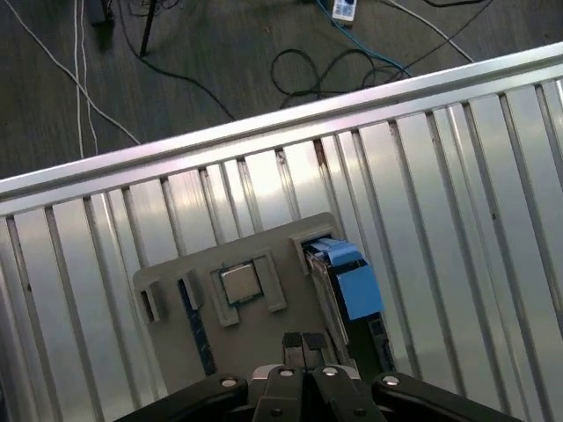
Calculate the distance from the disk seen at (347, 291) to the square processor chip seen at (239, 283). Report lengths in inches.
I'd say 6 inches.
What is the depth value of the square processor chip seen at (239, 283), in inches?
The camera is 13 inches from the square processor chip seen at (239, 283).
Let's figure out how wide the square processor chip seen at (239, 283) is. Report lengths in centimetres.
Close to 3 centimetres.
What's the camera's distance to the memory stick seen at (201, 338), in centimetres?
33 centimetres.
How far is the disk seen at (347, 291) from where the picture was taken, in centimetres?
Depth: 19 centimetres.
